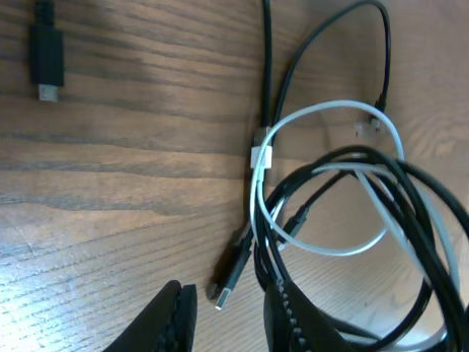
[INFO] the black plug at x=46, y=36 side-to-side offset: 0.071 meters to the left
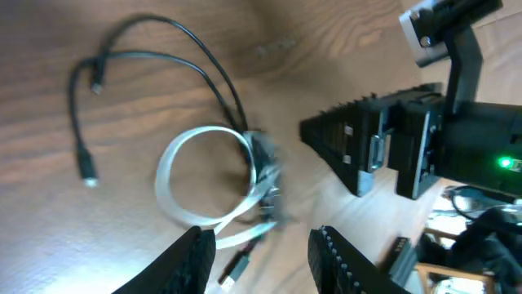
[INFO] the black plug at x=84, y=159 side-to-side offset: 0.148 meters to the left
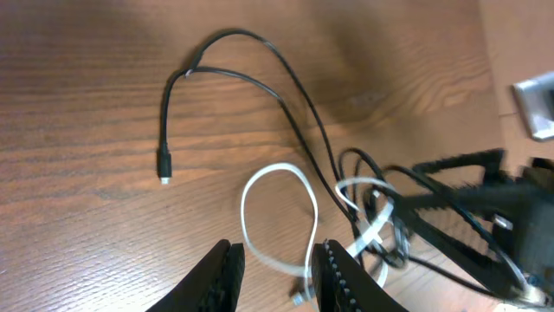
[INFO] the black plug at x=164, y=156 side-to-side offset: 0.099 meters to the left
